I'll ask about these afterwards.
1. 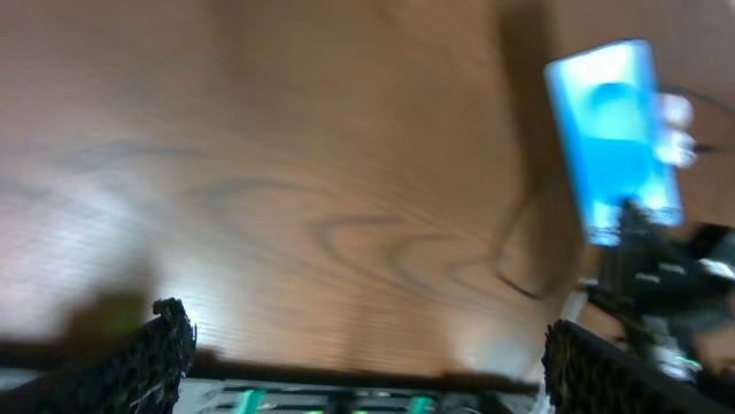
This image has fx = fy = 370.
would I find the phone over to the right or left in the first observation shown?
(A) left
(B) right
(B)

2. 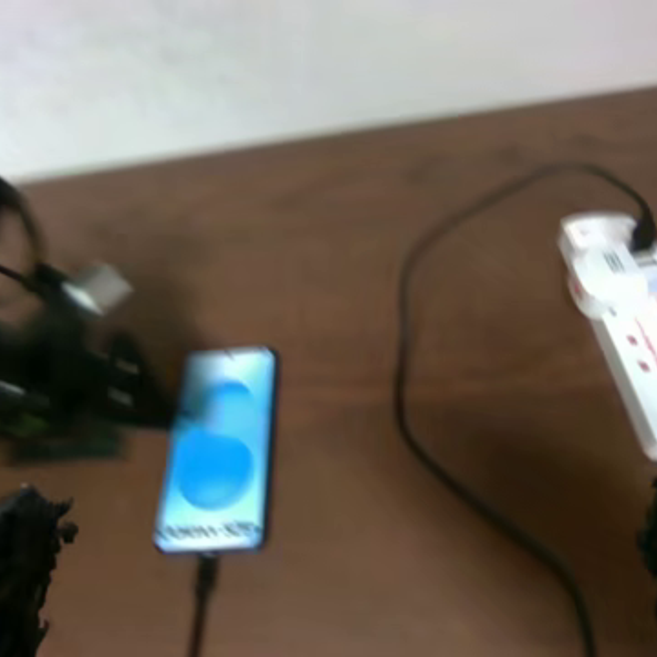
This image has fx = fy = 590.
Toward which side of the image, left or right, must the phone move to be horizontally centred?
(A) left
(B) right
(B)

